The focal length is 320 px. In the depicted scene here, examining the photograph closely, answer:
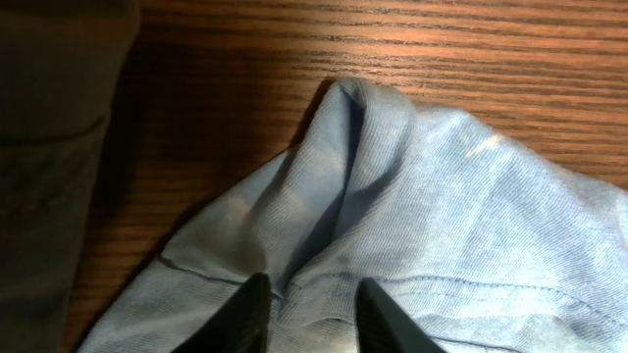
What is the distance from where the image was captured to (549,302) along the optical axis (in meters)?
0.118

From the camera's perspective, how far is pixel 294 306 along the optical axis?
10.5 cm

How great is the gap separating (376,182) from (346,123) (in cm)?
1.9

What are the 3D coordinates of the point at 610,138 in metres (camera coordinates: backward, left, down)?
(-0.105, -0.099, -0.013)

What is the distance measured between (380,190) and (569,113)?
0.227ft

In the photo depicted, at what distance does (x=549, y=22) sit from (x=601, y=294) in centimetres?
9.2

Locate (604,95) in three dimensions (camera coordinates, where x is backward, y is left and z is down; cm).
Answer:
(-10.1, -9.3, -2.6)

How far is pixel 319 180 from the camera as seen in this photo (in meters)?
0.094

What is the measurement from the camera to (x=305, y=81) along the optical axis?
0.092 metres

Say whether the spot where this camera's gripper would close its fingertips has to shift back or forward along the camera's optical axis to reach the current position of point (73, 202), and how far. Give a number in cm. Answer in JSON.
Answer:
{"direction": "back", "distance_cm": 4.5}

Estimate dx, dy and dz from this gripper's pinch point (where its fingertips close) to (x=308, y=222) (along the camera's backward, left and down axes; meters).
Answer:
(-0.004, 0.001, -0.020)

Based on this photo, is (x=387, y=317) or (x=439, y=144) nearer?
(x=387, y=317)

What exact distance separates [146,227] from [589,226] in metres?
0.138

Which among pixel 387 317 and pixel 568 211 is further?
pixel 568 211

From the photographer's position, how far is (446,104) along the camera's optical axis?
97 mm

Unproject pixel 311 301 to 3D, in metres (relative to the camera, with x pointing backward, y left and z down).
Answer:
(-0.106, 0.001, 0.041)

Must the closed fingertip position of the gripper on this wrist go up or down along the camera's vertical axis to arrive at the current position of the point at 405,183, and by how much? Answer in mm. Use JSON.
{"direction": "up", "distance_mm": 32}

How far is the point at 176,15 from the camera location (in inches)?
3.35

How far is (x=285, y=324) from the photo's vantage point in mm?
106

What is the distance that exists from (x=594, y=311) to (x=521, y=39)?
9.9 centimetres

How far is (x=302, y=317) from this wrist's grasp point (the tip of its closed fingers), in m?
0.018

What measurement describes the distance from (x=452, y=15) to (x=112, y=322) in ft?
0.471

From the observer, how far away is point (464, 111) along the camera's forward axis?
9.2 centimetres

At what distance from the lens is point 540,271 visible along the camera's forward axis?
0.110m
